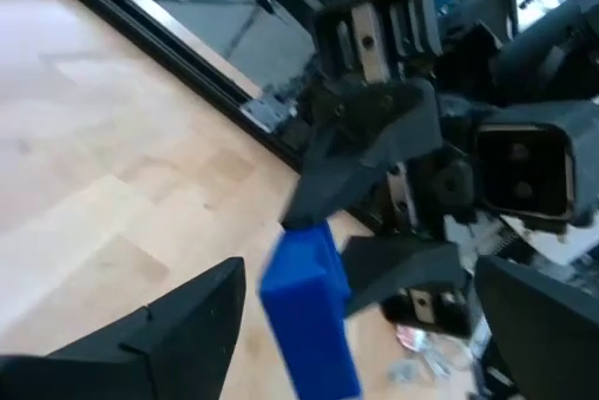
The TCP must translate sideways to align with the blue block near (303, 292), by 15 mm to the left.
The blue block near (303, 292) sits 87 mm from the camera.
